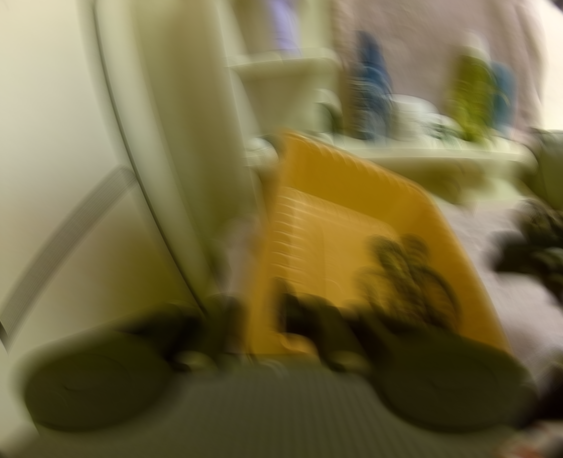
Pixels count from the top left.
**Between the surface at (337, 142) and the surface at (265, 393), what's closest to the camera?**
the surface at (265, 393)

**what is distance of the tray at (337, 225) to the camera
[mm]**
288 mm

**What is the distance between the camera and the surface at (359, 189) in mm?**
316 mm

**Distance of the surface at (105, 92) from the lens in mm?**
307 mm

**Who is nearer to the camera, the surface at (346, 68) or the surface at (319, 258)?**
the surface at (319, 258)

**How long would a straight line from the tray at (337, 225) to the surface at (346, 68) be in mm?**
225 mm

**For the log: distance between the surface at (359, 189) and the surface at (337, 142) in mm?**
81 mm

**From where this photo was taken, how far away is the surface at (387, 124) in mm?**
341 mm

